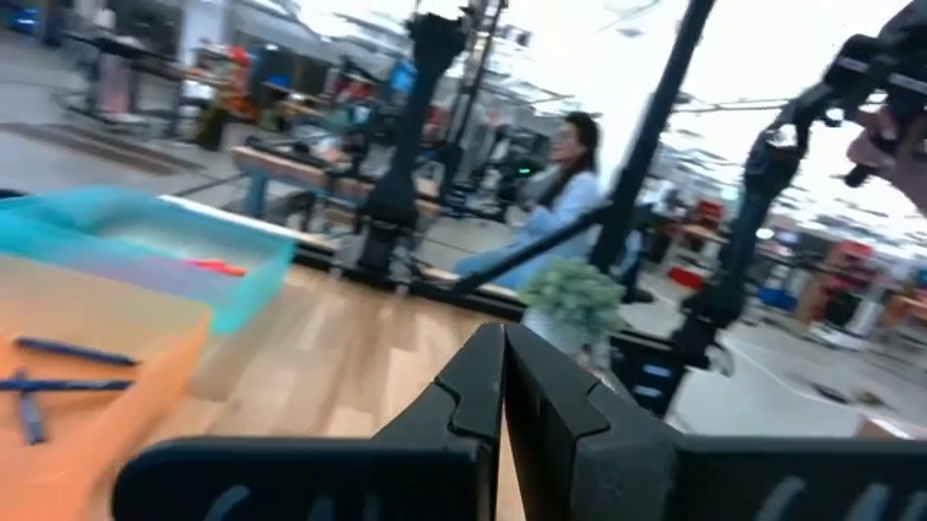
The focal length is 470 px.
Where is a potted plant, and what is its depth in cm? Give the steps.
Location: (571, 295)
Edge pixels: (530, 278), (613, 331)
Apparent size = sqrt((613 - 530)^2 + (331 - 278)^2) = 98 px
Real size: about 14.0 cm
Depth = focal length * real size / apparent size = 470 * 14.0 / 98 = 67.1 cm
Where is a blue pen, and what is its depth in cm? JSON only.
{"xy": [26, 342], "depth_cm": 37.0}
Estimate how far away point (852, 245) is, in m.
5.060
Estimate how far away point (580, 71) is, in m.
4.618
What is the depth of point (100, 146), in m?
3.870
